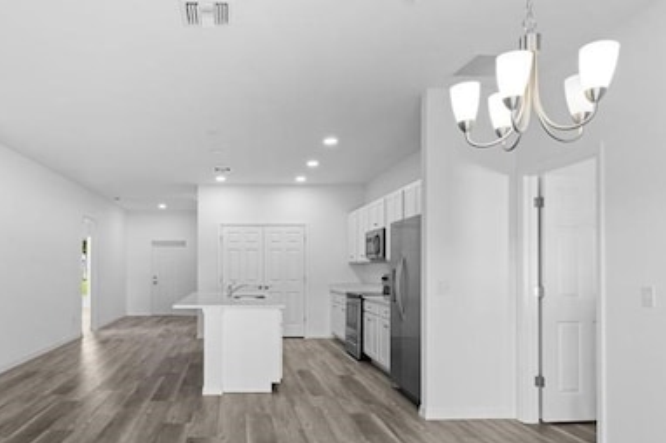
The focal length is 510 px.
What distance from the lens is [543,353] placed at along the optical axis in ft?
15.2

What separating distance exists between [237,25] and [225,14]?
16 centimetres

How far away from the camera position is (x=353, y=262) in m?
9.36

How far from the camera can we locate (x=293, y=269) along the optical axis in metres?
9.39

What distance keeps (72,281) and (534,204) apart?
720 cm

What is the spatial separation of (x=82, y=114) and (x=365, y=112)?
9.24 feet

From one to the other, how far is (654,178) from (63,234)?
7765 mm

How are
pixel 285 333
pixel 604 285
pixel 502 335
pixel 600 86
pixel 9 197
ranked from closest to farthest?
pixel 600 86, pixel 604 285, pixel 502 335, pixel 9 197, pixel 285 333

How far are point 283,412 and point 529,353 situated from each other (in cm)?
220

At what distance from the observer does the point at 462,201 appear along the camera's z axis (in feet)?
15.7

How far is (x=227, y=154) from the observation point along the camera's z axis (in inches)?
265

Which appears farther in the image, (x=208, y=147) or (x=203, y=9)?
(x=208, y=147)

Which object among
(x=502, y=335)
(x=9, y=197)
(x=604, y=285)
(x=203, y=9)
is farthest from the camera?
(x=9, y=197)

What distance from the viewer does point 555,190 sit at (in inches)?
188

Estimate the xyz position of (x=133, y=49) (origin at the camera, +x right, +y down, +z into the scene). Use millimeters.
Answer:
(-1411, -1202, 3456)

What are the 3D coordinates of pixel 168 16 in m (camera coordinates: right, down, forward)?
(-1.02, -1.24, 3.05)

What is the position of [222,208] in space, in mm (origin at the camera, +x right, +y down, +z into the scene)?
(-2093, -235, 9234)

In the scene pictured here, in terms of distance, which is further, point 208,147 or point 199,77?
point 208,147

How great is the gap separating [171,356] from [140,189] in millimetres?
3659

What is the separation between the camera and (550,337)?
4.63m

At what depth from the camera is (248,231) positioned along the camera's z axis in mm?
9289

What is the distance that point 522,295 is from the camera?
4.68 meters

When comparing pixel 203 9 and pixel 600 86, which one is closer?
pixel 600 86
